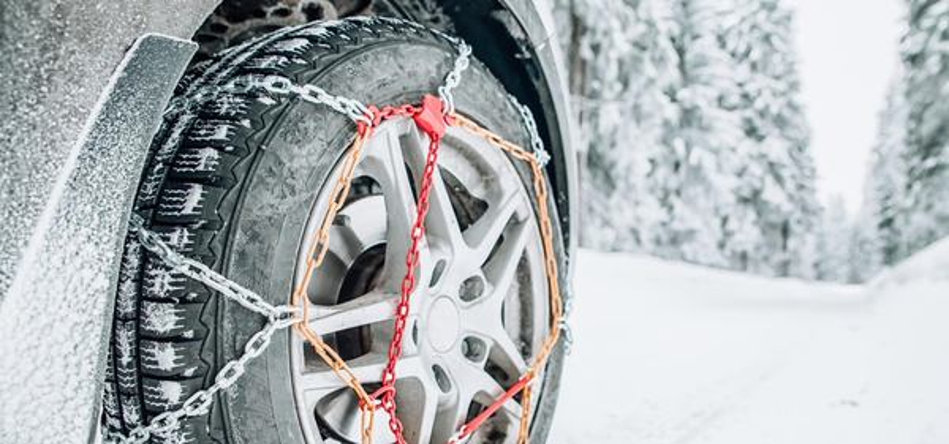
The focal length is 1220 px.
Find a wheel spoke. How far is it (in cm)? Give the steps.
Pixel: (394, 198)
Edge pixels: (383, 130), (397, 286)
Size in pixels = √((397 − 383)² + (286 − 130)²) = 157 px
Actual size ≈ 16.7 cm
Distance = focal length × actual size / size in pixels = 1220 × 16.7 / 157 = 129.8 cm
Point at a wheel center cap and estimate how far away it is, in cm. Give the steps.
Pixel: (443, 324)
Edge pixels: (442, 351), (445, 296)
Size in pixels = √((445 − 442)² + (351 − 296)²) = 55 px
Actual size ≈ 6.1 cm
Distance = focal length × actual size / size in pixels = 1220 × 6.1 / 55 = 135.3 cm
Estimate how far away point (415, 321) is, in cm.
129.3
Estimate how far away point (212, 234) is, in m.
1.097
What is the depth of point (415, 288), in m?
1.291
